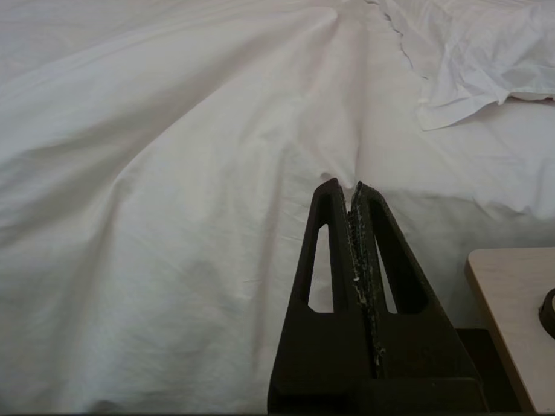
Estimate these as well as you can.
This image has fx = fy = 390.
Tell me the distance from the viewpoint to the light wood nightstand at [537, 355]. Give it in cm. I'd say 29.0 cm.
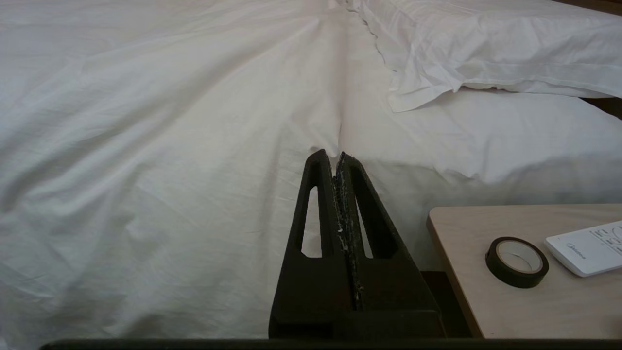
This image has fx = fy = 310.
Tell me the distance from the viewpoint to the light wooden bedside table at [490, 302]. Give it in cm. I'd say 30.7 cm.
